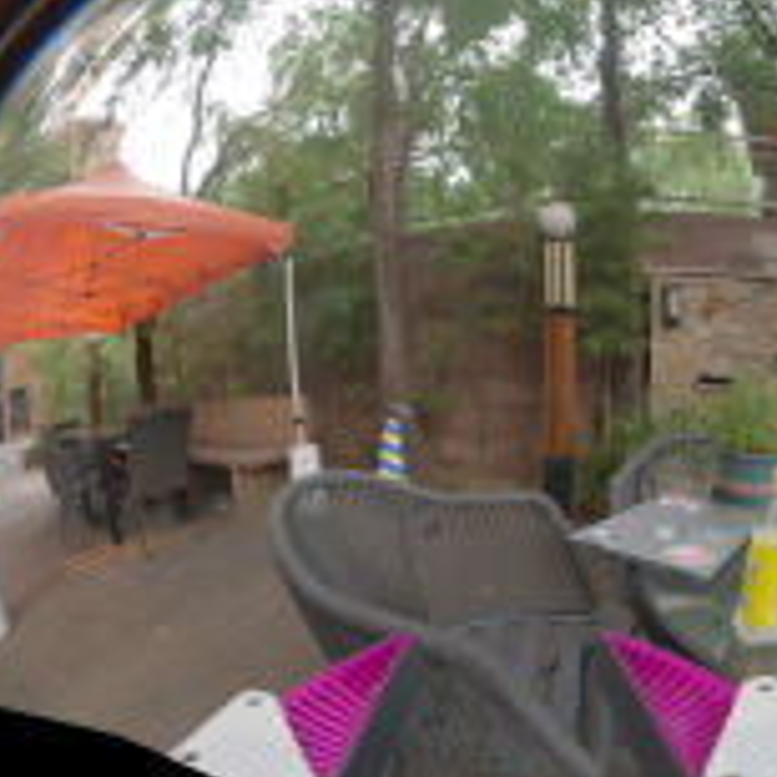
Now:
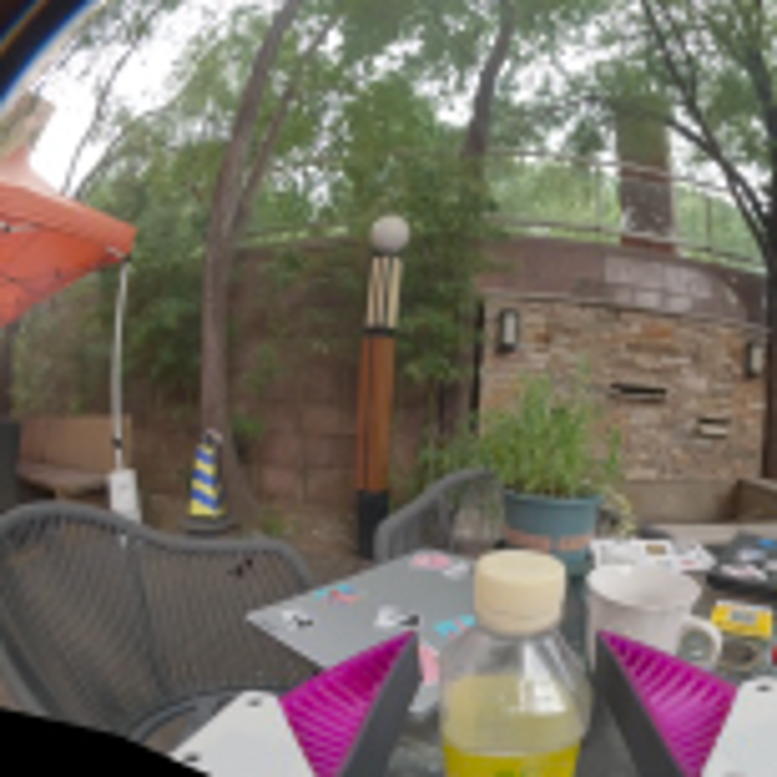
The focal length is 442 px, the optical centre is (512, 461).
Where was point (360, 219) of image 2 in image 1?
[519, 205]
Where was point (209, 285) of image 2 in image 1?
[380, 272]
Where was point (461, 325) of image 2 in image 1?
[632, 301]
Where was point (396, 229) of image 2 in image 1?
[562, 215]
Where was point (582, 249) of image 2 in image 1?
[731, 224]
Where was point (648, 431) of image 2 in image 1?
out of view
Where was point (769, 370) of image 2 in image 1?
out of view
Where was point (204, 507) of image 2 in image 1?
[392, 475]
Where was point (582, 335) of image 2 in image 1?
[740, 308]
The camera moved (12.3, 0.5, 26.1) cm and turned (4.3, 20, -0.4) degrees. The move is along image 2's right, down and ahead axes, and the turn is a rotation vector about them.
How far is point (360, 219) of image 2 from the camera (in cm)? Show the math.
In image 1: (519, 205)
Lens distortion: too large to triangulate
Estimated depth: about 259.4 cm
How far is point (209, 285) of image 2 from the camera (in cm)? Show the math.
In image 1: (380, 272)
Lens distortion: too large to triangulate
Estimated depth: about 228.3 cm
